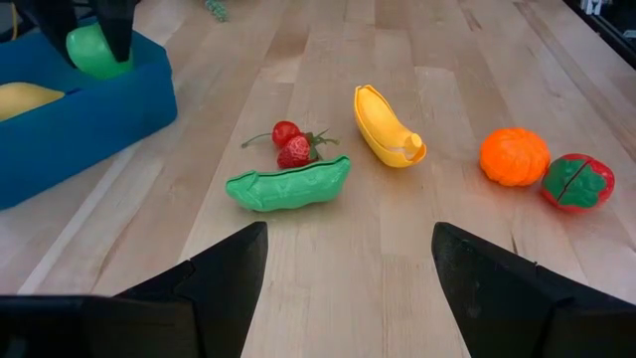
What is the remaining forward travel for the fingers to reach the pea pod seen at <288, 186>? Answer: 11.7 centimeters.
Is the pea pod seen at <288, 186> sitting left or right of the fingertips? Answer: Left.
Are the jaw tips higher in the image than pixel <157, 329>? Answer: Yes.
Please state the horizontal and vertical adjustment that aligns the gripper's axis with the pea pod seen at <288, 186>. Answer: 3.4 centimeters left; 2.5 centimeters down.
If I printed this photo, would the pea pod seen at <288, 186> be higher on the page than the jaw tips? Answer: Yes.
